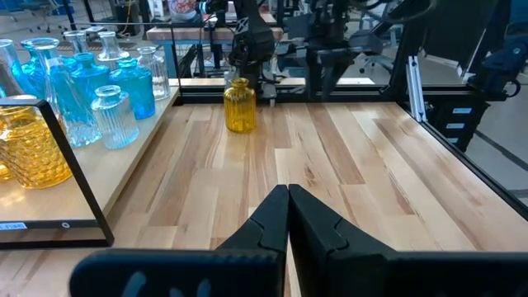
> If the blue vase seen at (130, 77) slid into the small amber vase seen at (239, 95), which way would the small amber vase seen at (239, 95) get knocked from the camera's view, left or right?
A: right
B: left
A: right
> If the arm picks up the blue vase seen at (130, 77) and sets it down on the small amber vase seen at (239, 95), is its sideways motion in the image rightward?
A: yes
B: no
A: yes
